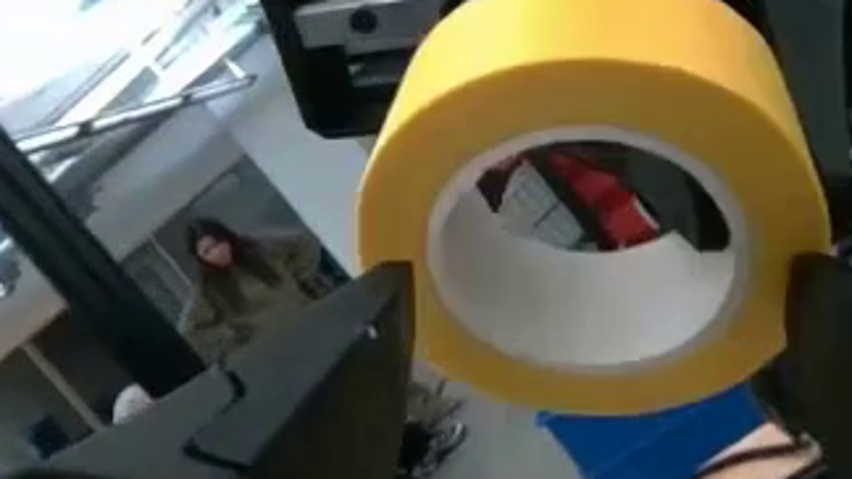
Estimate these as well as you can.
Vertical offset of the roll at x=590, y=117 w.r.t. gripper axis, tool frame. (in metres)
up: 0.024 meters

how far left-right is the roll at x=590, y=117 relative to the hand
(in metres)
left: 0.002 meters

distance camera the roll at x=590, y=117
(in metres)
0.097 meters

